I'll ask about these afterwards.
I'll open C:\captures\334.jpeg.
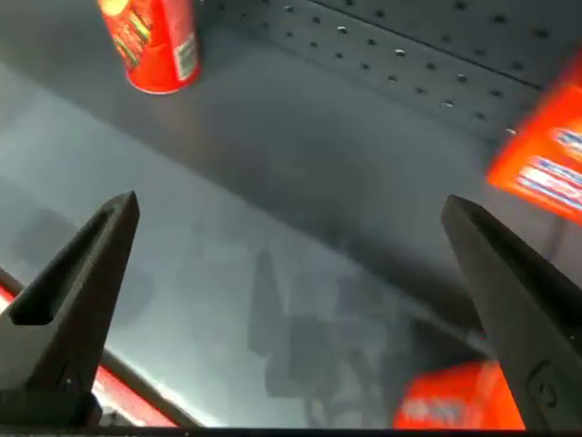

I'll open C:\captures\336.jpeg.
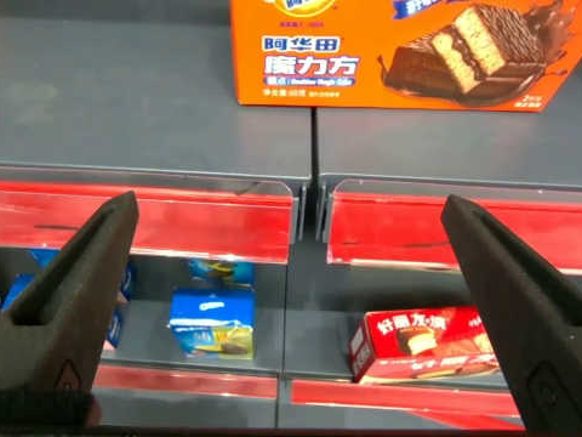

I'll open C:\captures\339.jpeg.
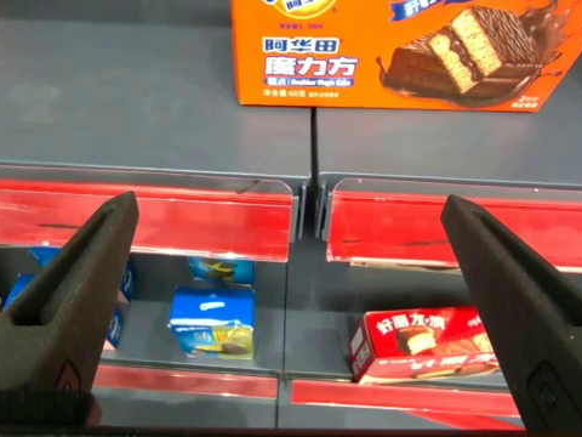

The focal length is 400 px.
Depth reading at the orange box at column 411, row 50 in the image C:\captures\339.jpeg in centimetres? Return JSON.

{"answer_cm": 21.1}

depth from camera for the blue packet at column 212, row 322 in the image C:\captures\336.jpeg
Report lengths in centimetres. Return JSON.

{"answer_cm": 45.6}

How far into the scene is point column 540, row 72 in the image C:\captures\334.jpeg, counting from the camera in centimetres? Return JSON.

{"answer_cm": 28.1}

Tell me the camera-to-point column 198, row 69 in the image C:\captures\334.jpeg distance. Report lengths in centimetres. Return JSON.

{"answer_cm": 35.4}

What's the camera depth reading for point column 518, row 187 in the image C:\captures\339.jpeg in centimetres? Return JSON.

{"answer_cm": 21.2}

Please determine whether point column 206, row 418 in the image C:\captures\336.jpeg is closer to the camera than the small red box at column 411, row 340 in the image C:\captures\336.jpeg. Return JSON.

{"answer": false}

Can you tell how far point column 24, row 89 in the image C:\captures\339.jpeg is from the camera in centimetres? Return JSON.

{"answer_cm": 24.1}

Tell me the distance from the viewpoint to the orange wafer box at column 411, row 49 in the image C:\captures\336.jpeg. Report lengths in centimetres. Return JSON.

{"answer_cm": 20.7}

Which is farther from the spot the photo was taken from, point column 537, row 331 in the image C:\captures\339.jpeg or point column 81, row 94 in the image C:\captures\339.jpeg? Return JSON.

{"answer": "point column 81, row 94 in the image C:\\captures\\339.jpeg"}

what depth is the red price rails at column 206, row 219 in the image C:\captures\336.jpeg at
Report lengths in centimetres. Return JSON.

{"answer_cm": 21.3}

